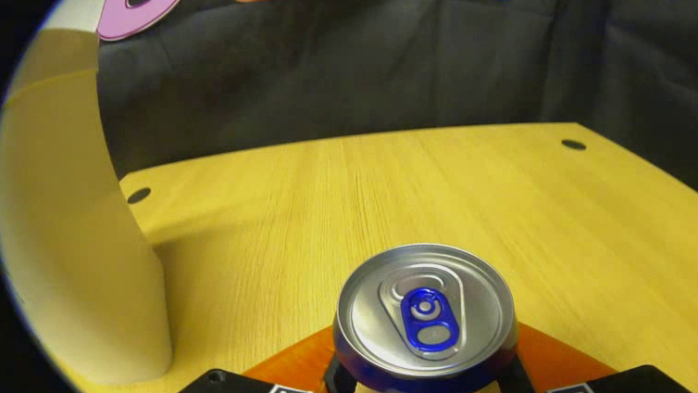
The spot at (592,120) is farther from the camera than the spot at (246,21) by 4.0 in.
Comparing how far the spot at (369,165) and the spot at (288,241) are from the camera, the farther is the spot at (369,165).
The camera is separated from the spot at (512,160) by 16.8 in.
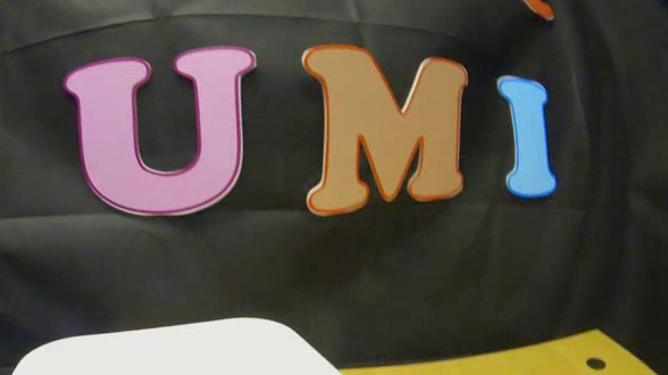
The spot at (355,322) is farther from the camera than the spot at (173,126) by 5.0 in.
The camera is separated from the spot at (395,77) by 23.5 in.
